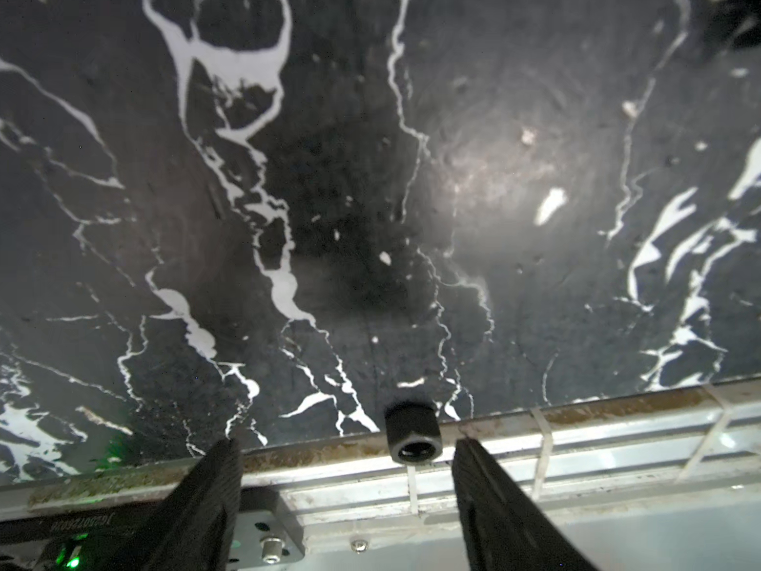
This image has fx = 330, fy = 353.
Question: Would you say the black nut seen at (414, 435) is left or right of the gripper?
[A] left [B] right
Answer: B

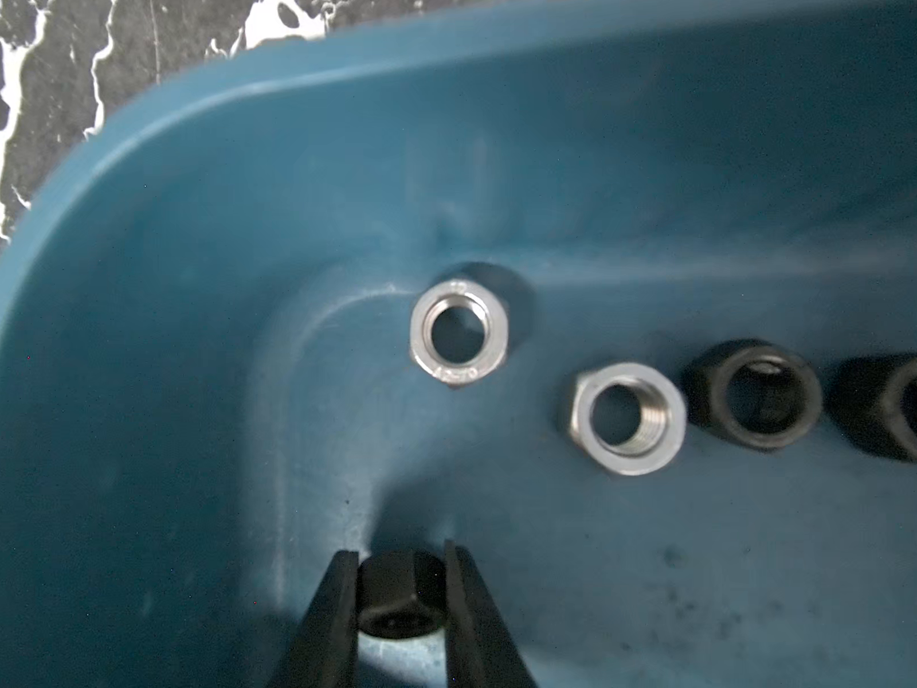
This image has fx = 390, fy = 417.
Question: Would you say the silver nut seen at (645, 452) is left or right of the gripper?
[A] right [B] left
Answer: A

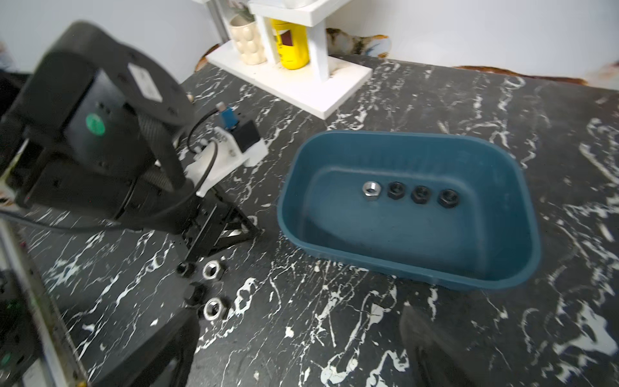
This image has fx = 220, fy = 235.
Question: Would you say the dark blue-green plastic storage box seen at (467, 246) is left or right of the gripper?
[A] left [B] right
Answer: B

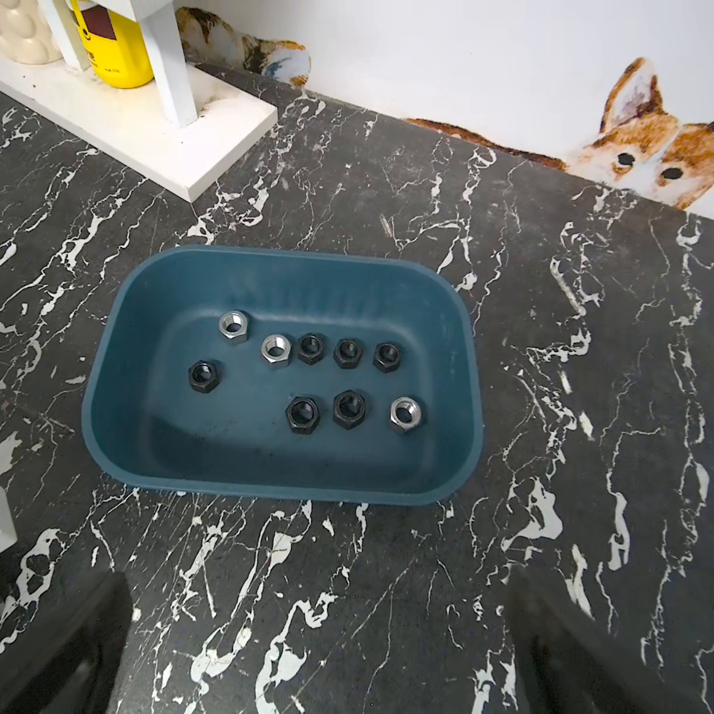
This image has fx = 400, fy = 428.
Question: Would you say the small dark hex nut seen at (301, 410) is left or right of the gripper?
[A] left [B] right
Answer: A

